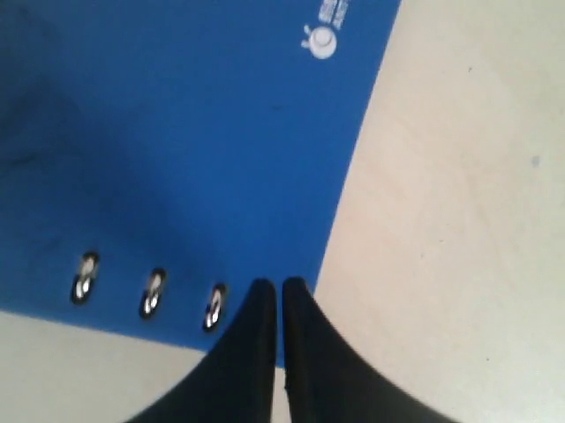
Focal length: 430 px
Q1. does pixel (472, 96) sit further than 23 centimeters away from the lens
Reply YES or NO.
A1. NO

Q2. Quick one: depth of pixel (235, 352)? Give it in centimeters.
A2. 8.1

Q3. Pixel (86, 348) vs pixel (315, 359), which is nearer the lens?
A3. pixel (315, 359)

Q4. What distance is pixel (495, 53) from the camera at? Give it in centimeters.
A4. 18.0

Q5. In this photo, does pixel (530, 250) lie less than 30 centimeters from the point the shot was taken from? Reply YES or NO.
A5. YES

